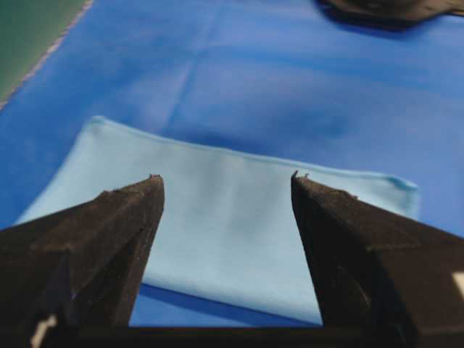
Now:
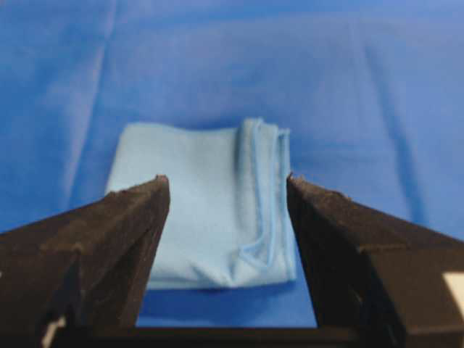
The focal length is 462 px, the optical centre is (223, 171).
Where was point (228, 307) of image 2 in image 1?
out of view
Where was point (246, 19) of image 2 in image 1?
[335, 69]
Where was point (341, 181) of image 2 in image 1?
hidden
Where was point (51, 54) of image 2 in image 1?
[139, 58]
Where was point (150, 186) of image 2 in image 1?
on the gripper
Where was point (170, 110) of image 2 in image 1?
[247, 137]
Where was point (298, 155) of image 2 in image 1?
hidden
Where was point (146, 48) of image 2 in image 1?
[232, 73]
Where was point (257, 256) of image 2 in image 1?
hidden
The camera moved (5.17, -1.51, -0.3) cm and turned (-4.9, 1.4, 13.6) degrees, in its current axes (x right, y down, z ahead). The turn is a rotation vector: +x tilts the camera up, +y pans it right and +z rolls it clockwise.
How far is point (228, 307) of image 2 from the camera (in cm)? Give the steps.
Match in image 1: out of view, so can't triangulate
Depth ≈ 32.2 cm
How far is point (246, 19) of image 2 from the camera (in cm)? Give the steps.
Match in image 1: (335, 69)
Lens distortion: small
Corrected for the turn = (335, 69) rotated by (4.9, -1.4, -13.6) degrees = (294, 5)
Parallax in x = 294 - 246 = 48 px
Pixels from centre = 294 - 223 = 71 px
Depth = (focal length * move right - pixels from centre * move ahead) / parallax = (462 * 5.17 - 71 * (-0.3)) / 48 = (2388.54 - (-21.3)) / 48 = 2409.84 / 48 = 50.2 cm
